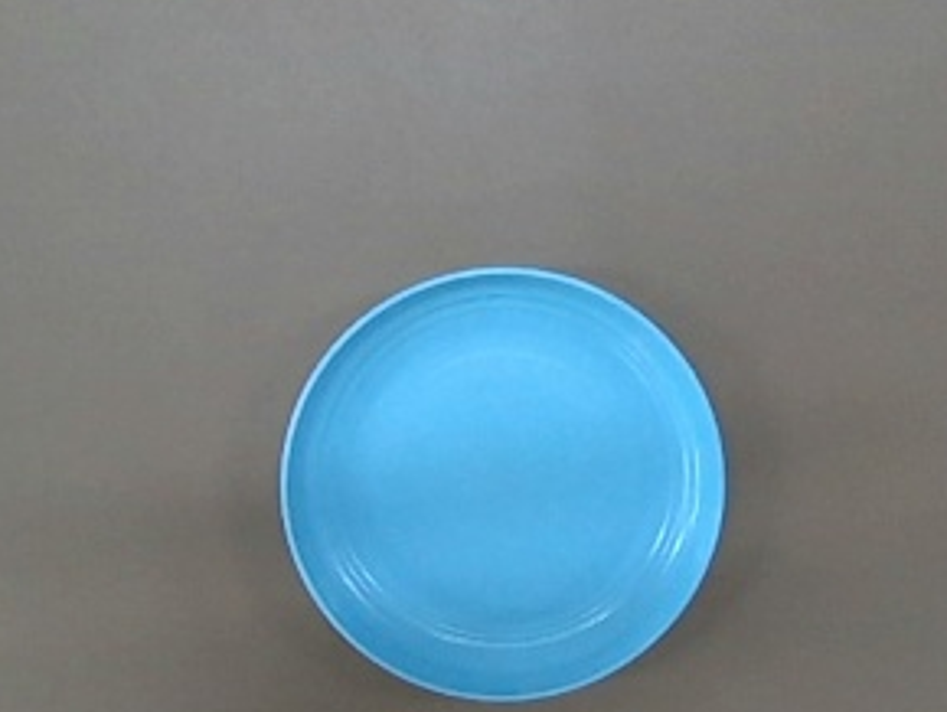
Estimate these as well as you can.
Operator: The blue plate — how wide is it in reality?
A. 19.6 centimetres
B. 32.5 centimetres
Robot: A.
